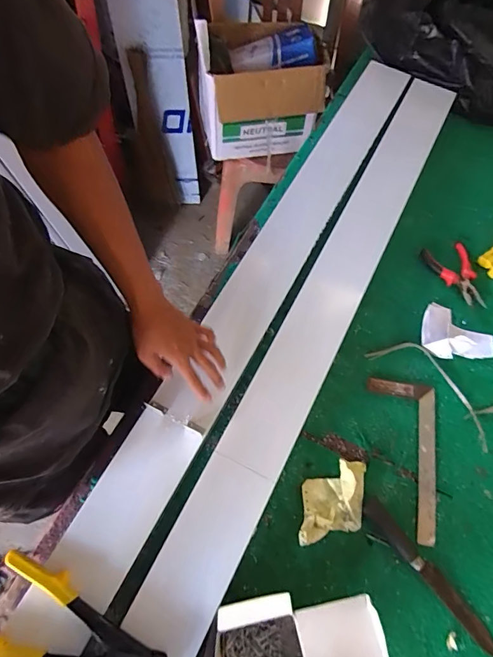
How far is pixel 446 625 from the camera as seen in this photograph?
51.6cm

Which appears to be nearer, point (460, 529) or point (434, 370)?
point (460, 529)

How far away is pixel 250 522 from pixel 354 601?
169 millimetres

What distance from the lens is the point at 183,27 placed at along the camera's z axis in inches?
48.96

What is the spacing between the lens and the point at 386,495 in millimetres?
592

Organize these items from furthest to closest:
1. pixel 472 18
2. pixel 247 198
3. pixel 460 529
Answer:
pixel 247 198 > pixel 472 18 > pixel 460 529

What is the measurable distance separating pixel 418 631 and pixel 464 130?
1.010 m

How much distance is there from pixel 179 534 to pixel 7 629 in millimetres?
250

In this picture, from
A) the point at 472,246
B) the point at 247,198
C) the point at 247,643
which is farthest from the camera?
the point at 247,198

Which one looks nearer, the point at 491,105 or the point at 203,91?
the point at 491,105

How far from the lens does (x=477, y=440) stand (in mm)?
622

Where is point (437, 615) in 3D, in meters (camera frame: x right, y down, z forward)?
(0.269, 0.404, 0.521)

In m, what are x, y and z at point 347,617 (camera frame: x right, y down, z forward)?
(0.119, 0.342, 0.440)

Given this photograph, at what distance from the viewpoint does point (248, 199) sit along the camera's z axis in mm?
1667

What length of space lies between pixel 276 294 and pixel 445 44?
2.964 ft

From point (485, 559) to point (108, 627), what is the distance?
53.2 cm

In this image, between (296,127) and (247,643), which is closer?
(247,643)

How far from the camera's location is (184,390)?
0.602 metres

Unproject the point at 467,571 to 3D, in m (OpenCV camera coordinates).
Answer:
(0.324, 0.358, 0.548)

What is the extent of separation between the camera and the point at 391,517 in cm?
57.1

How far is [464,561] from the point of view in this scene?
0.553 metres

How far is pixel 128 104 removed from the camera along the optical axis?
143.2 cm

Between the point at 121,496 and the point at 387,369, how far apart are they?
474 millimetres
